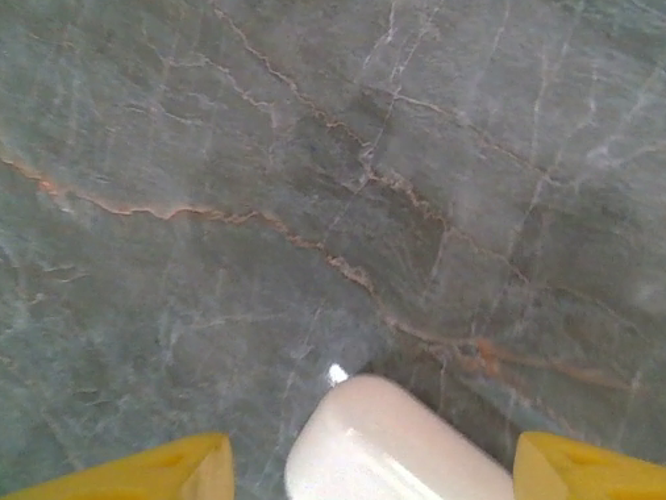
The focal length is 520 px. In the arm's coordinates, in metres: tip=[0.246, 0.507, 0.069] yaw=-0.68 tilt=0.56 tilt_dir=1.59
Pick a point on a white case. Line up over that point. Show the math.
White case: pixel (399, 491)
Going straight down, the gripper lands at: (427, 400)
Offset right in the picture ~ -0.005 m
Offset up in the picture ~ -0.019 m
Picture right, in the arm's axes = (cos(yaw), sin(yaw)) = (cos(-0.68), sin(-0.68)) = (0.778, -0.629)
Picture up, in the arm's axes = (-sin(yaw), cos(yaw)) = (0.629, 0.778)
Move = offset right * picture right + offset up * picture up = -0.005 * (0.778, -0.629) + (-0.019) * (0.629, 0.778) = (-0.016, -0.012) m
Target = tip + move = (0.246, 0.507) + (-0.016, -0.012) = (0.230, 0.495) m
Length of the move = sqrt((-0.016)**2 + (-0.012)**2) = 0.02000 m
Lined up already (within 0.02 m)? 0.02000 >= 0.02, so no
